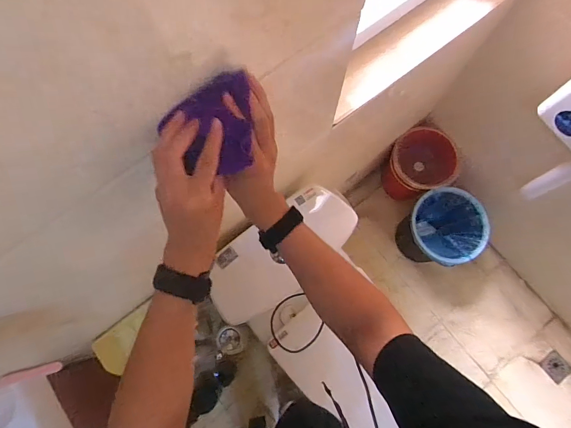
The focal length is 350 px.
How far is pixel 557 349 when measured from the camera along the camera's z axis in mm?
1611

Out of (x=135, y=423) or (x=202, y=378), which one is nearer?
(x=135, y=423)

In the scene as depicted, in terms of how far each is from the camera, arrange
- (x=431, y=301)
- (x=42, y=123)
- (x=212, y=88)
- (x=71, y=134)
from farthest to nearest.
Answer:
(x=431, y=301) > (x=212, y=88) > (x=71, y=134) > (x=42, y=123)

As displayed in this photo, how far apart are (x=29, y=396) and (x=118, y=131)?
556 millimetres

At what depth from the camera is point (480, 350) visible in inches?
57.51

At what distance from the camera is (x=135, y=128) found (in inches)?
12.83

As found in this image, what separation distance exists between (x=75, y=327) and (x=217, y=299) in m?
0.794

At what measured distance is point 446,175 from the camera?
1.287 m

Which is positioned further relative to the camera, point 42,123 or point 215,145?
point 215,145

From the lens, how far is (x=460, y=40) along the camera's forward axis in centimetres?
105.1

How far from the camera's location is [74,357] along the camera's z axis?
0.568 metres

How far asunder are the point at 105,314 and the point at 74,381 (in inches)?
8.86

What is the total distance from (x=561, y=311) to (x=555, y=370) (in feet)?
0.883

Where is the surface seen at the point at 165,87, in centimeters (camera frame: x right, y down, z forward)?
(-10.6, -11.3, 31.3)

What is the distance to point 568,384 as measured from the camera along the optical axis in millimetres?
1589

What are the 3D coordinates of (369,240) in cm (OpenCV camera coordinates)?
(35.3, 11.0, 147.5)

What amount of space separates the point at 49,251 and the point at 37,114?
27.8 centimetres

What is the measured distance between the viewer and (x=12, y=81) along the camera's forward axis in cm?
21.6

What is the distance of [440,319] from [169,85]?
1.487m

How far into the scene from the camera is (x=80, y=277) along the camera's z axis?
53.8 centimetres

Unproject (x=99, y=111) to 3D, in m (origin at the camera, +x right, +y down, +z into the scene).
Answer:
(-0.151, -0.083, 0.285)

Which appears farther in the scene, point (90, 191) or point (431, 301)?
point (431, 301)

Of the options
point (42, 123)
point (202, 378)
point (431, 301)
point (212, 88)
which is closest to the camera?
point (42, 123)
